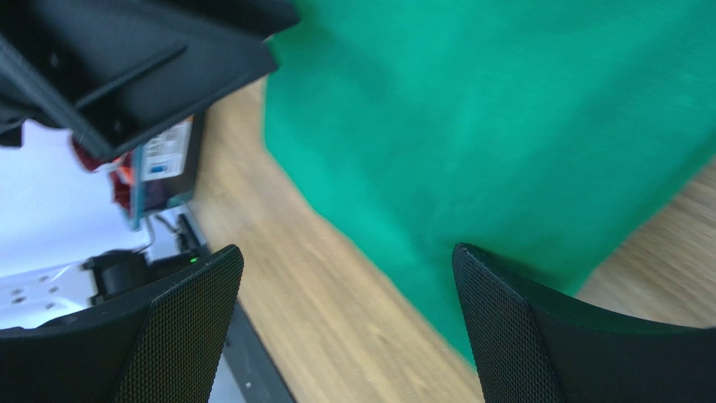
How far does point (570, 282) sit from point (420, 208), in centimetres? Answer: roughly 7.7 cm
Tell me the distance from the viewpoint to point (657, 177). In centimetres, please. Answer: roughly 12.5 cm
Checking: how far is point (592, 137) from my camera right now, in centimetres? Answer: roughly 13.1 cm
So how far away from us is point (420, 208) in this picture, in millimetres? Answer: roughly 196 mm
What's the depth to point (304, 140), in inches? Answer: roughly 10.3 in
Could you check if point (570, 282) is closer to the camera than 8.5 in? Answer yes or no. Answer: yes
